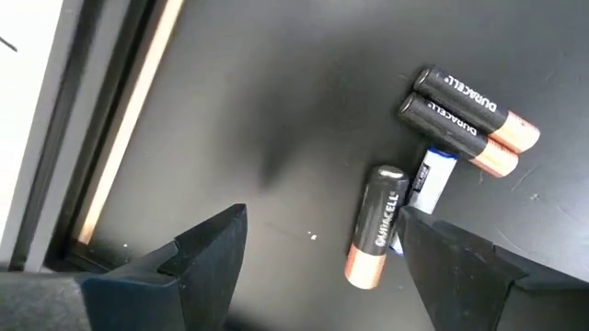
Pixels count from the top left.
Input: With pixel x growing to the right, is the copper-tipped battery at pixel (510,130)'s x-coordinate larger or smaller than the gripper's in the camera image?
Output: Larger
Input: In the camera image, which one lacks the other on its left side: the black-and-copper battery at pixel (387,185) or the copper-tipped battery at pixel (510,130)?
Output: The black-and-copper battery
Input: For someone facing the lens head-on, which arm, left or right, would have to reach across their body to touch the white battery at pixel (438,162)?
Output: Right
